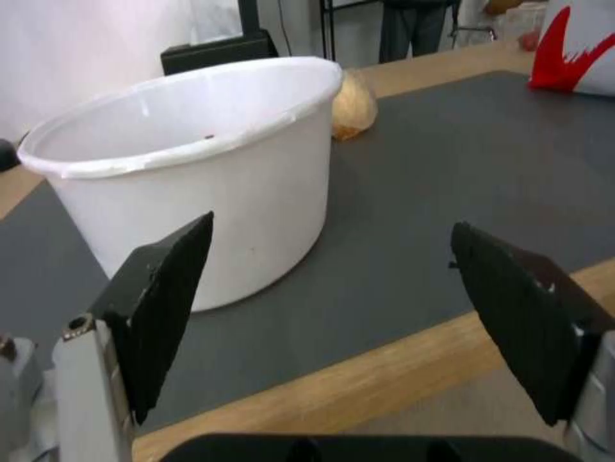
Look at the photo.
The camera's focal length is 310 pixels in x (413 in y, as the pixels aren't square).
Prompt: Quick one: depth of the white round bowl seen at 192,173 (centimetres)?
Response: 15.3 centimetres from the camera.

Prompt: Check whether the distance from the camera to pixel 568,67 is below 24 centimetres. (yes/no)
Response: No

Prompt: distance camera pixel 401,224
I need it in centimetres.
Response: I'd estimate 25.2 centimetres.

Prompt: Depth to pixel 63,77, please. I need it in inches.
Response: The depth is 25.1 inches.

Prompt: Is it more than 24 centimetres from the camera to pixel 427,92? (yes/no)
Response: Yes

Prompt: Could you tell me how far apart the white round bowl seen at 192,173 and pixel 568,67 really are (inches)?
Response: Somewhere around 20.1 inches.

